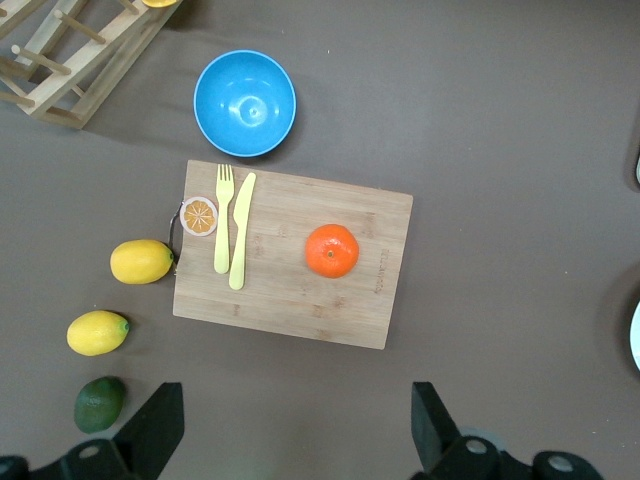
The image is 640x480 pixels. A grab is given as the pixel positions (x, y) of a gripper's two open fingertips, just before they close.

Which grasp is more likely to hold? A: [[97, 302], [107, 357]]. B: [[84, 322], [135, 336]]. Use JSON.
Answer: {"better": "A", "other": "finger_hits_object"}

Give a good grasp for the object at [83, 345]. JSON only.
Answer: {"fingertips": [[84, 306], [118, 353]]}

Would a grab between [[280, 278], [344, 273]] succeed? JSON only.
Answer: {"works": false, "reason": "finger_hits_object"}

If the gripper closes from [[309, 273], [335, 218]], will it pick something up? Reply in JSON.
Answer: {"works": true}

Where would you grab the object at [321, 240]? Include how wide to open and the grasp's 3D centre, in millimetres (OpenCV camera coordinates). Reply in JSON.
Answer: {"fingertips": [[299, 251], [364, 249]], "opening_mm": 90, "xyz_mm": [12, 9, 540]}

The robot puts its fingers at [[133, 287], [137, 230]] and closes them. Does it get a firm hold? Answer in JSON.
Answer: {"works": true}

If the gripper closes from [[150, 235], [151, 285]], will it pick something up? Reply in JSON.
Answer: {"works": true}

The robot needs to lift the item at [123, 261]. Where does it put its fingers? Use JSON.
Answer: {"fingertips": [[132, 232], [157, 286]]}

